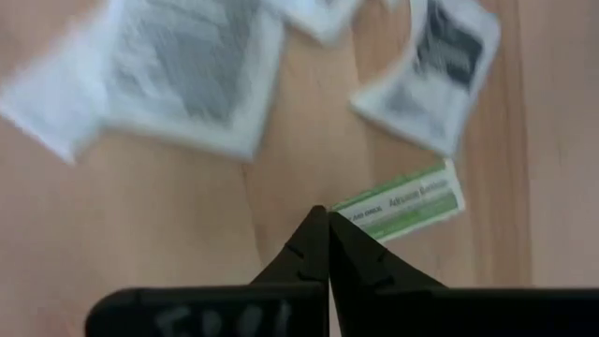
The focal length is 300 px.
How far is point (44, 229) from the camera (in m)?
0.08
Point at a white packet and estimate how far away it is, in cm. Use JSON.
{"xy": [190, 80], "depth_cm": 8.8}
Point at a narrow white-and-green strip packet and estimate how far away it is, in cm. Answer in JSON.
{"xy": [418, 199], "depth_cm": 11.7}
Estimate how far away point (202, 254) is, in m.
0.10
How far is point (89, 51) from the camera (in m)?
0.08
